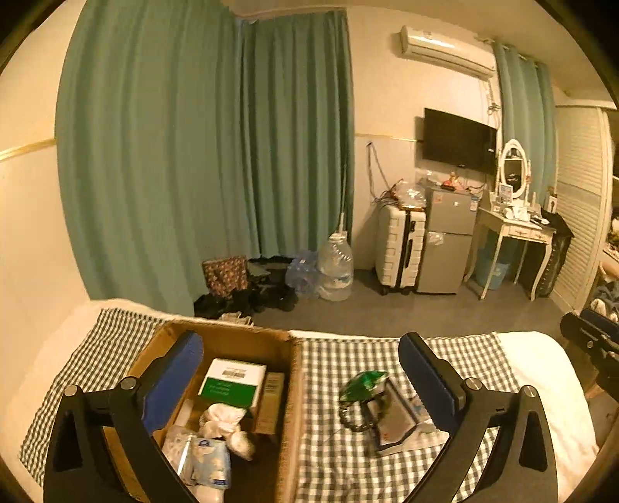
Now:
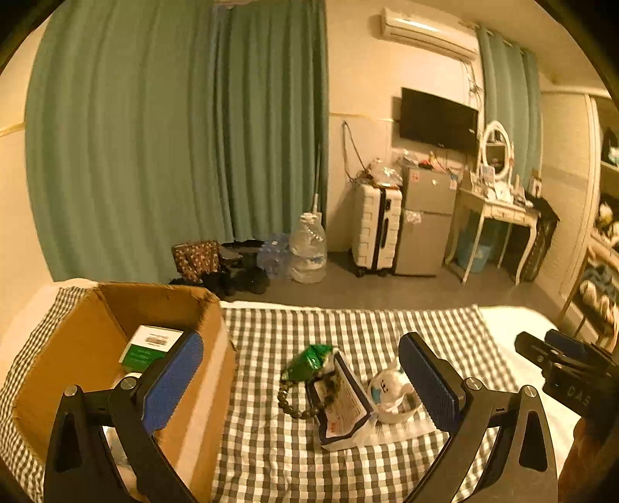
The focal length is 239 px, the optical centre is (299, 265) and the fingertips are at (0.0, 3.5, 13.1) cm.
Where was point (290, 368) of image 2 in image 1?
[348, 391]
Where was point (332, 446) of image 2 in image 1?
[385, 451]
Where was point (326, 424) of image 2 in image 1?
[379, 435]
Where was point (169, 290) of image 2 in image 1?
[253, 332]
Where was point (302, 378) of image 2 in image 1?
[359, 399]
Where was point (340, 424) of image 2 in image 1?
[391, 434]
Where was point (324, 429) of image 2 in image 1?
[378, 439]
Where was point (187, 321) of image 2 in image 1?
[266, 357]
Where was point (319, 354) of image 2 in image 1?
[372, 379]
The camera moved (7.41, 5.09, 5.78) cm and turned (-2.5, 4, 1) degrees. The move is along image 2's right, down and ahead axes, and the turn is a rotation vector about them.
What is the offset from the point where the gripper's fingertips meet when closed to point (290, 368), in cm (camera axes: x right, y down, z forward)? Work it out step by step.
In image 1: (348, 391)
Lens distortion: too large to triangulate
Estimated depth ~ 32.1 cm
Right of the camera ~ -1.3 cm
Down from the camera ~ 14.9 cm
Offset = (right, down, depth) - fingertips = (-1.3, 14.9, 32.1) - (0.0, 3.5, 13.1) = (-1.3, 11.4, 19.0) cm
Between the fingers? no
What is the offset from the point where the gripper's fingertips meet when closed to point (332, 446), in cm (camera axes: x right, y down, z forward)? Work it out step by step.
In image 1: (385, 451)
Lens distortion: too large to triangulate
Estimated depth ~ 21.1 cm
Right of the camera ~ 3.7 cm
Down from the camera ~ 20.4 cm
Offset = (right, down, depth) - fingertips = (3.7, 20.4, 21.1) - (0.0, 3.5, 13.1) = (3.7, 16.9, 8.0) cm
Between the fingers? no
